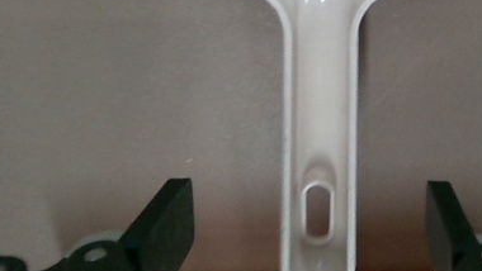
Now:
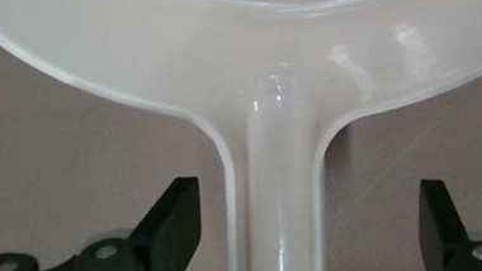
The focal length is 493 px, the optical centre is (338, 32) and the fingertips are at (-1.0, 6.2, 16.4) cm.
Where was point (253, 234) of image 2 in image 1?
[300, 93]
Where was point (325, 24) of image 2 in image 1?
out of view
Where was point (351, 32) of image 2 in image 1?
out of view
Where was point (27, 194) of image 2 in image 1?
[92, 92]
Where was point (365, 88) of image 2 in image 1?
out of view
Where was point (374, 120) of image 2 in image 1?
[388, 37]
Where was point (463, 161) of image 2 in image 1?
[460, 75]
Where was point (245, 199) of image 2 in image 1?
[296, 59]
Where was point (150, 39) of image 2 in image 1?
out of view
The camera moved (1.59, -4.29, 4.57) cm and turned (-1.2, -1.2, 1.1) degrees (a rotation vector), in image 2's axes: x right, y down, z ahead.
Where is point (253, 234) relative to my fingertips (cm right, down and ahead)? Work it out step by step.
In image 1: (300, 93)
Lens distortion: small
With the camera's turn undone = (300, 93) rotated by (1.2, 1.2, -1.1) degrees = (312, 83)
Disparity in y = 83 - 234 = -151 px
Pixels from centre = 83 - 32 = 51 px
Depth = (focal length × move down - pixels from centre × move ahead) / disparity = (493 × (-4.29) - 51 × 4.57) / (-151) = (-2114.97 - 233.07) / (-151) = -2348.04 / (-151) = 15.5 cm
Right of the camera = (x - centre x) × depth / focal length = (253 - 338) × 15.5 / 493 = -2.7 cm
Down from the camera = (y - centre y) × depth / focal length = (234 - 32) × 15.5 / 493 = 6.4 cm
From the fingertips = (right, down, depth) - fingertips = (-2.7, 6.4, 15.5) - (-1.0, 6.2, 16.4) = (-1.7, 0.2, -0.9) cm
Between the fingers? yes
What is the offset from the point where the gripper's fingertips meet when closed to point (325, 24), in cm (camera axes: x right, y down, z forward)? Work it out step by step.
In image 1: out of view, so can't triangulate
Estimated depth ≈ 18.7 cm
Right of the camera = (x - centre x) × depth / focal length = (325 - 338) × 18.7 / 493 = -0.5 cm
Down from the camera = (y - centre y) × depth / focal length = (24 - 32) × 18.7 / 493 = -0.3 cm
From the fingertips = (right, down, depth) - fingertips = (-0.5, -0.3, 18.7) - (-1.0, 6.2, 16.4) = (0.5, -6.5, 2.3) cm
Between the fingers? no
